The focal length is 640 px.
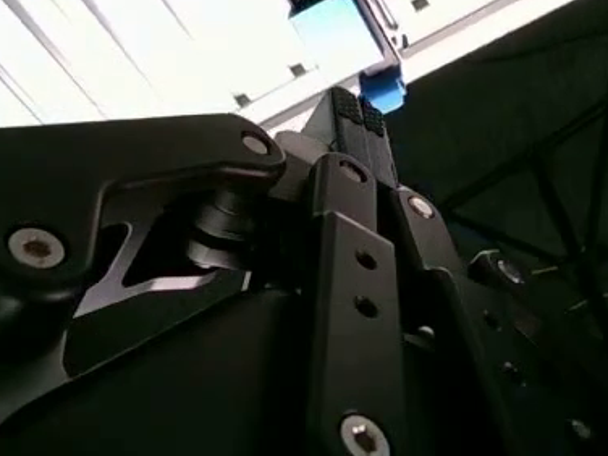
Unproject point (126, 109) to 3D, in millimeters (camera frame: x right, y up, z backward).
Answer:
(-111, 75, -396)

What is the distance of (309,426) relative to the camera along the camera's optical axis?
2.57 inches

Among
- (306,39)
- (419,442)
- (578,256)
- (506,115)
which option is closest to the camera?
(419,442)

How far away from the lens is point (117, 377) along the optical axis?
0.069 metres

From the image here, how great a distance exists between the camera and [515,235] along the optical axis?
144.4cm

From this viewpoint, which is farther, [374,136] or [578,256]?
[578,256]

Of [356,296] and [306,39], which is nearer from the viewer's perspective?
[356,296]

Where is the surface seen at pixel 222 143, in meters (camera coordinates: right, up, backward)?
(-0.014, 0.015, -0.110)

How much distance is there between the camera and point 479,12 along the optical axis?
13.63 inches

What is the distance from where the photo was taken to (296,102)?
38.7 cm

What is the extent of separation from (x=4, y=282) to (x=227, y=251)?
1.89 inches

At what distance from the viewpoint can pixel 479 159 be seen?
134.4 centimetres

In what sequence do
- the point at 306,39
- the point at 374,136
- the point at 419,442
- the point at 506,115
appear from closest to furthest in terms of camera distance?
1. the point at 419,442
2. the point at 374,136
3. the point at 306,39
4. the point at 506,115

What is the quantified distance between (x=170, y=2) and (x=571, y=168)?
1.173 m

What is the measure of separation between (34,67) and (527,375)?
1.217 ft

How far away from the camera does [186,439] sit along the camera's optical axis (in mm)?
67

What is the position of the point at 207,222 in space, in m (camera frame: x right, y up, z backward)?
(-0.017, 0.001, -0.110)

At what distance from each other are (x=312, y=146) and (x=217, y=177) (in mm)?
42

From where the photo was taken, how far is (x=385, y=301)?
9.0cm

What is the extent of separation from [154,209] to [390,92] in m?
0.120

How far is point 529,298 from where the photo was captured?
0.116 meters

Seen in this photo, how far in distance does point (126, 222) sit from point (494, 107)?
1268mm

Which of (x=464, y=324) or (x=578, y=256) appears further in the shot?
(x=578, y=256)
